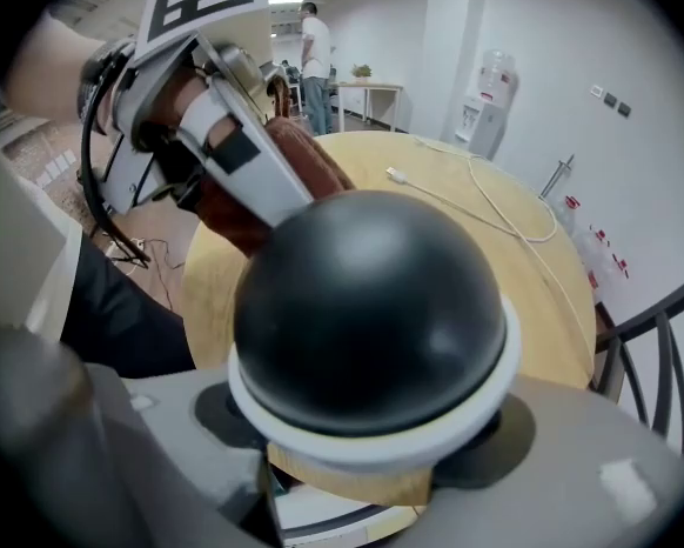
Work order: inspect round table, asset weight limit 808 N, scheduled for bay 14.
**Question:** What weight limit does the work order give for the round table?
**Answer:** The work order gives a weight limit of 808 N.

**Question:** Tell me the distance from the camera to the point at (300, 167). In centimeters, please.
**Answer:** 8.3

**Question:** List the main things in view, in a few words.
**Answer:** Black dome, round wooden table, white cable, water dispenser, person, plant

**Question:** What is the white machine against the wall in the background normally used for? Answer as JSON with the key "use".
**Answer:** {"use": "dispensing drinking water"}

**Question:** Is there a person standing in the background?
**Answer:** Yes, a person in a light top and jeans is standing in the background.

